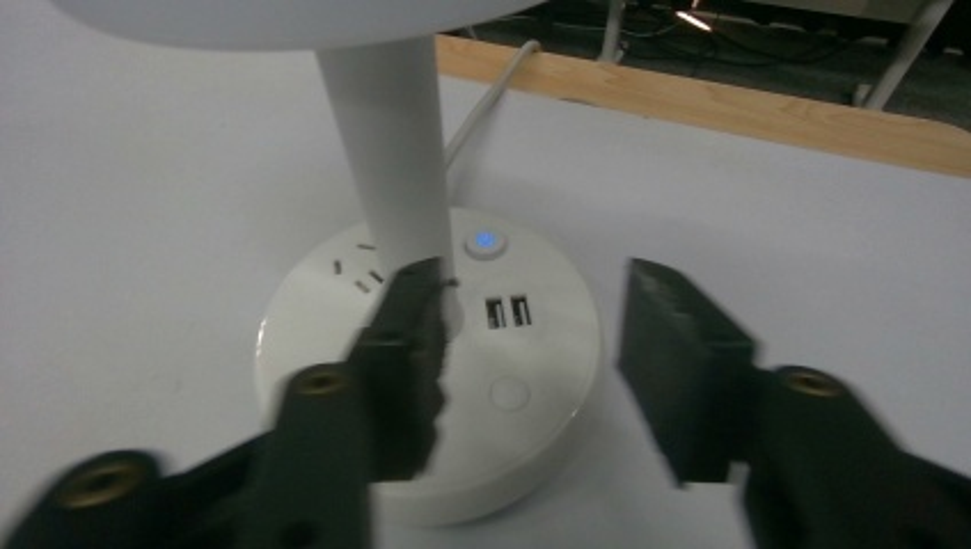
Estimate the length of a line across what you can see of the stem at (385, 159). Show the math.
Real size ≈ 2.1 cm
Edge pixels: (350, 163), (443, 154)
Size in the image = √((443 − 350)² + (163 − 154)²) = 93 px
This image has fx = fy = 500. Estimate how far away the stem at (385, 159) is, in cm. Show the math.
Distance = focal length × real size ÷ size in the image = 500 × 2.1 ÷ 93 = 11.3 cm
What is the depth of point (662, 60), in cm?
159.5
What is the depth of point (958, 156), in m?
0.306
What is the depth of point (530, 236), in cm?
19.4
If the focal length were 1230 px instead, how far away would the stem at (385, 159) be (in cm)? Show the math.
Distance = focal length × real size ÷ size in the image = 1230 × 2.1 ÷ 93 = 27.8 cm
